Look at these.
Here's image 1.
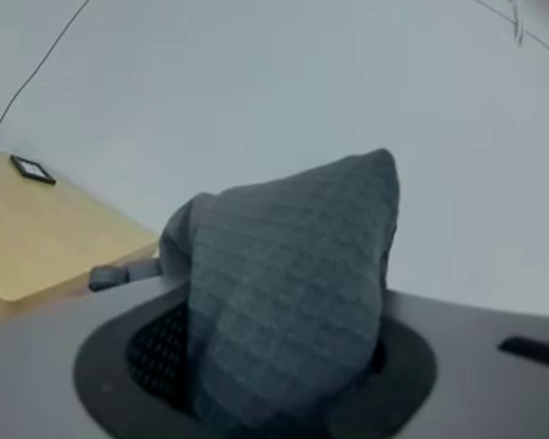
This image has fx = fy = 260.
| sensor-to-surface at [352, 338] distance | 0.076 m |
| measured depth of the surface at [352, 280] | 0.077 m |
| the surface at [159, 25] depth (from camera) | 0.701 m |
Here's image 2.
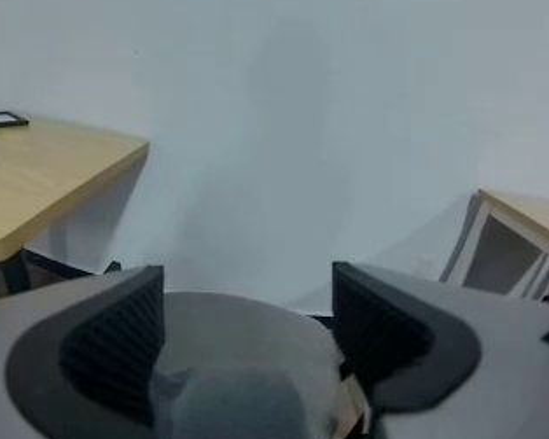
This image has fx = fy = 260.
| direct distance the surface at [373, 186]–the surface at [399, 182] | 0.095 m |
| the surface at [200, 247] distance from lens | 0.911 m |
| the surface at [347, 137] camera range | 0.754 m |
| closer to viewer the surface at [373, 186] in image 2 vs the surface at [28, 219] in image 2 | The surface at [28, 219] in image 2 |
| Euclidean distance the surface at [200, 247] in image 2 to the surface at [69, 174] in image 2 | 0.561 m |
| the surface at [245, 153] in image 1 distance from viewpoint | 0.774 m |
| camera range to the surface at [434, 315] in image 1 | 0.081 m |
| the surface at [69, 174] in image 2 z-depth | 0.386 m |
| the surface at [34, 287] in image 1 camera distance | 0.268 m |
